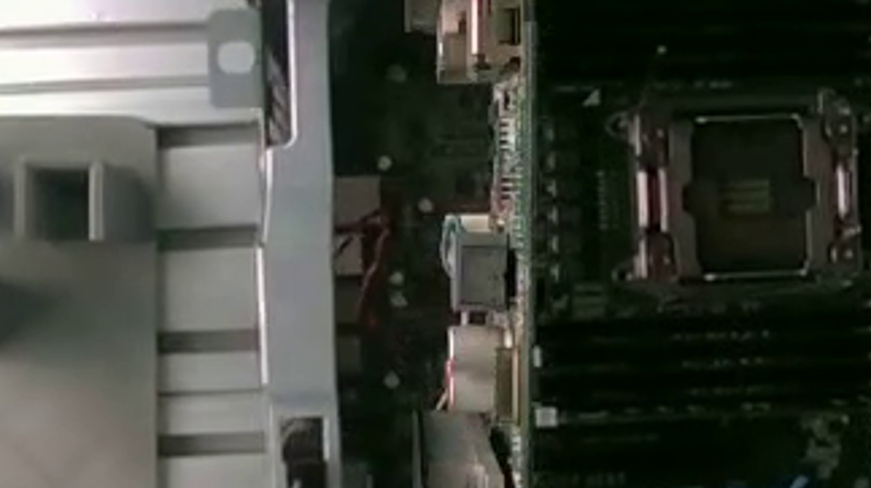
What is the camera-frame offset (left/right, up/down, forward/back) of the CPU socket seen at (742, 184) relative to the motherboard seen at (815, 246)? Answer: left 2.7 cm; up 2.3 cm; forward 0.2 cm
With the gripper camera view in mind, would the CPU socket be wider than 6.3 cm? Reply YES or NO. Answer: YES
